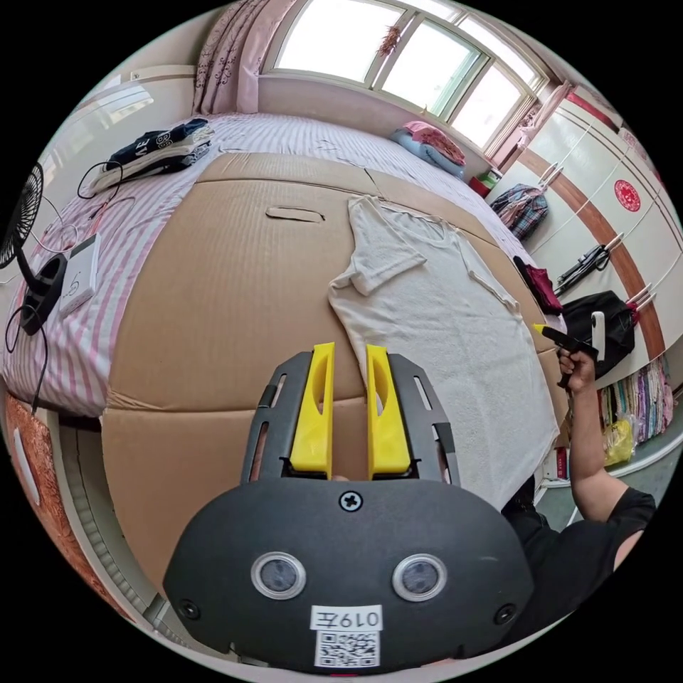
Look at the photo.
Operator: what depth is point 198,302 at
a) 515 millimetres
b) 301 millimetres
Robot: b) 301 millimetres
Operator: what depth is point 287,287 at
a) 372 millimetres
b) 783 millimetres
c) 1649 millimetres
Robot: a) 372 millimetres
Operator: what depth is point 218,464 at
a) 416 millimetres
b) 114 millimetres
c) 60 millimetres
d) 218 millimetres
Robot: d) 218 millimetres
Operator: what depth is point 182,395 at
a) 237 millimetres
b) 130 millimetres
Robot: a) 237 millimetres
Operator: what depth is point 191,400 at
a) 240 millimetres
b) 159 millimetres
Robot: a) 240 millimetres
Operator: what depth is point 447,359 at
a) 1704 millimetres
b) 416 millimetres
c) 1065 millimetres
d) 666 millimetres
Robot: b) 416 millimetres
